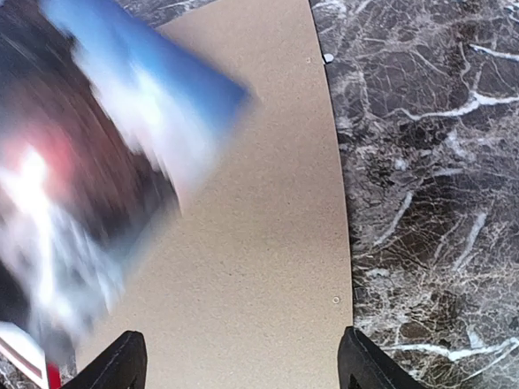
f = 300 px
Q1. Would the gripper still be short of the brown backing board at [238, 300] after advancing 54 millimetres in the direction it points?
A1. Yes.

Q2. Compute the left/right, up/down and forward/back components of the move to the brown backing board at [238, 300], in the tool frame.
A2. Left by 3 millimetres; down by 74 millimetres; forward by 97 millimetres.

